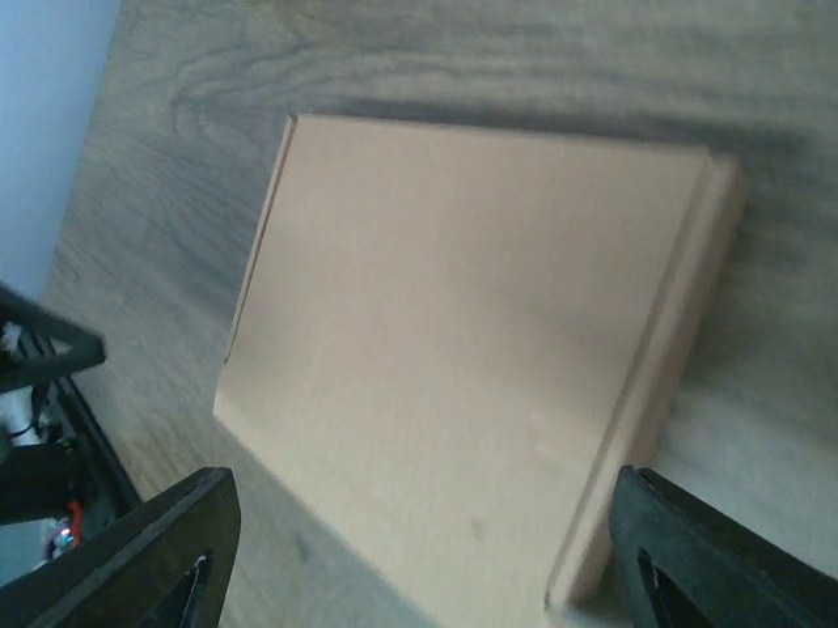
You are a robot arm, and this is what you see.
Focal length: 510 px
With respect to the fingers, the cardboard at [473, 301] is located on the right.
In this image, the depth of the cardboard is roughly 172 mm.
